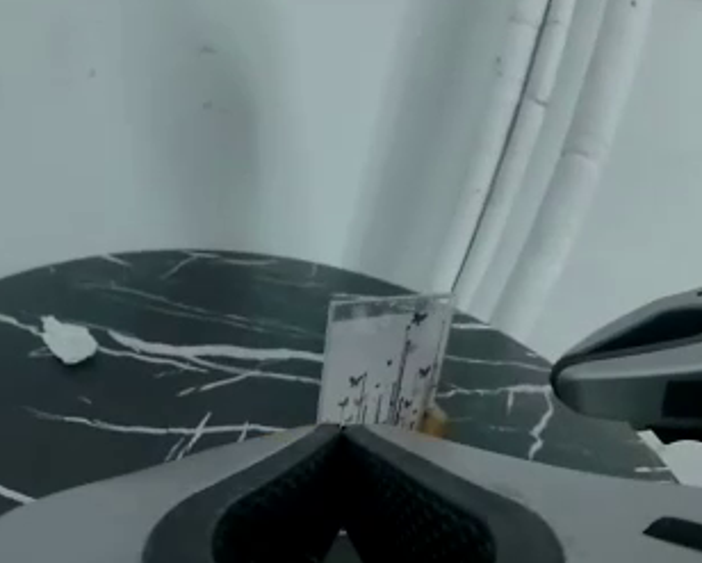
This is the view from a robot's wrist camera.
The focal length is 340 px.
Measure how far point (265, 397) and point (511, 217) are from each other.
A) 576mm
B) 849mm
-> A
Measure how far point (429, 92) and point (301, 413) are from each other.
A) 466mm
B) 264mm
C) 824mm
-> C
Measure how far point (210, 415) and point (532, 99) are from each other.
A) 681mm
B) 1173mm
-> A
